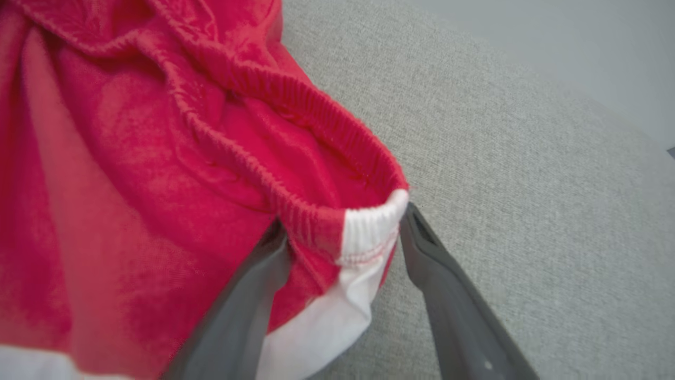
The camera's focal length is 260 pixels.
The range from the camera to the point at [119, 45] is 9.4cm.
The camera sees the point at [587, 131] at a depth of 19.7cm.
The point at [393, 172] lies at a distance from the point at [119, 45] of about 11.2cm.
